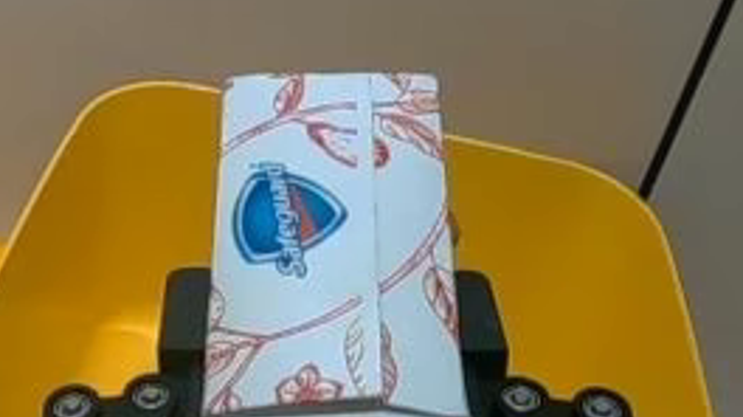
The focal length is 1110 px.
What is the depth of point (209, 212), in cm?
41.6
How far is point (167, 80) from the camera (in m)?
0.396
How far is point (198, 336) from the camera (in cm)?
15.7
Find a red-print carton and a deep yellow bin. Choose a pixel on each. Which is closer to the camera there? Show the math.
Red-print carton: at (333, 359), depth ≈ 14.7 cm
Deep yellow bin: at (572, 252), depth ≈ 39.7 cm
Comparison: 14.7 < 39.7
Closer to the camera: red-print carton
